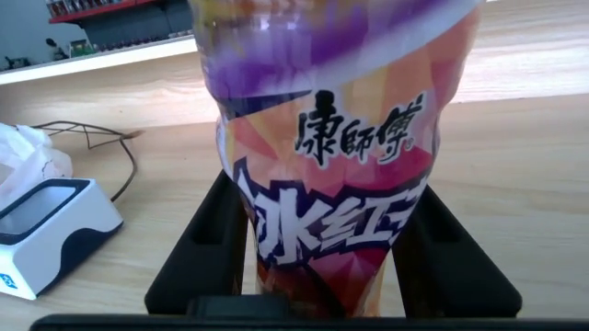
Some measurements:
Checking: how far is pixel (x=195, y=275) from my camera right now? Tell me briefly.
The scene depth at pixel (x=195, y=275) is 72 millimeters.

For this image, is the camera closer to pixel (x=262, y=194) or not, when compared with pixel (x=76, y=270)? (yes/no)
yes

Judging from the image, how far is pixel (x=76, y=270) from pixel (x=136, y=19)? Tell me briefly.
The straight-line distance between pixel (x=76, y=270) and pixel (x=136, y=19) is 2274 millimeters.

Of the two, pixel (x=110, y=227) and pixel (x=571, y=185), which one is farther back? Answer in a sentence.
Comparing pixel (x=110, y=227) with pixel (x=571, y=185), the object at greater depth is pixel (x=110, y=227).

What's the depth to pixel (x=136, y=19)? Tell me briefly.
Pixel (x=136, y=19) lies at roughly 2072 millimeters from the camera.

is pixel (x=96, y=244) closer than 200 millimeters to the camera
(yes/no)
no

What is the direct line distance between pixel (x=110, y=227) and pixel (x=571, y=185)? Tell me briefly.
The estimated distance from pixel (x=571, y=185) to pixel (x=110, y=227) is 476 millimeters.

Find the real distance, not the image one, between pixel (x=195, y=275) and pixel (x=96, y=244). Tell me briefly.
The estimated distance from pixel (x=96, y=244) to pixel (x=195, y=275) is 327 millimeters.

